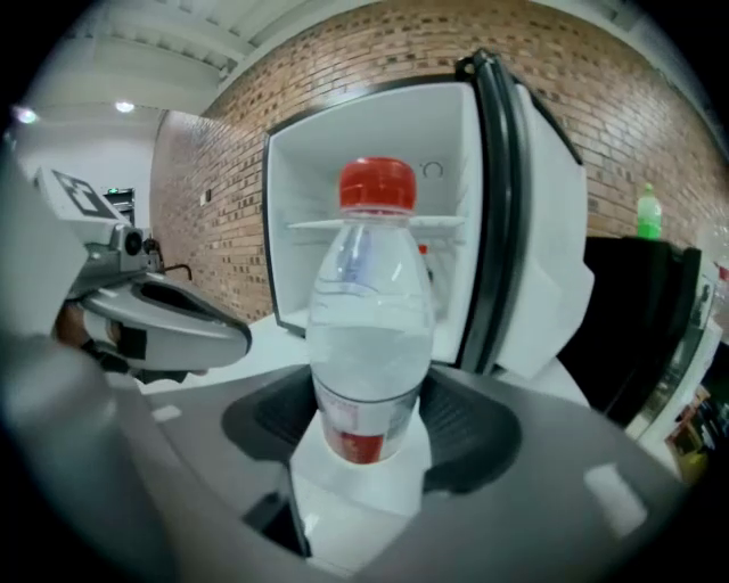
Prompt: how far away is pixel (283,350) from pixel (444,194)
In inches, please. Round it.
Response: Approximately 21 inches

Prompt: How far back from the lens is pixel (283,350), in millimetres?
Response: Approximately 356 millimetres

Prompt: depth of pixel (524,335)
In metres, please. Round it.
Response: Approximately 0.16 metres

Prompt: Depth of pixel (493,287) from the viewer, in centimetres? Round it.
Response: Approximately 17 centimetres

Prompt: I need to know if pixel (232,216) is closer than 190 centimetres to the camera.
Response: Yep

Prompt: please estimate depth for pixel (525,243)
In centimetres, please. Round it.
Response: Approximately 14 centimetres

